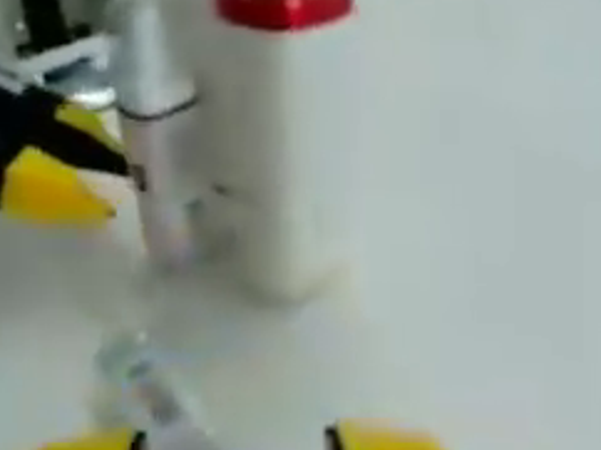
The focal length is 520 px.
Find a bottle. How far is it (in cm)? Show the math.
Position in the image: (155, 98)
Edges: (124, 140), (195, 131)
Apparent span = √((195 - 124)² + (140 - 131)²) = 72 px
True span ≈ 2.8 cm
Depth = focal length · true span / apparent span = 520 · 2.8 / 72 = 20.2 cm
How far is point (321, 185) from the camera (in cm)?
18.4
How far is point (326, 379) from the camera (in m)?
0.18
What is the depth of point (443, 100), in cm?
35.9
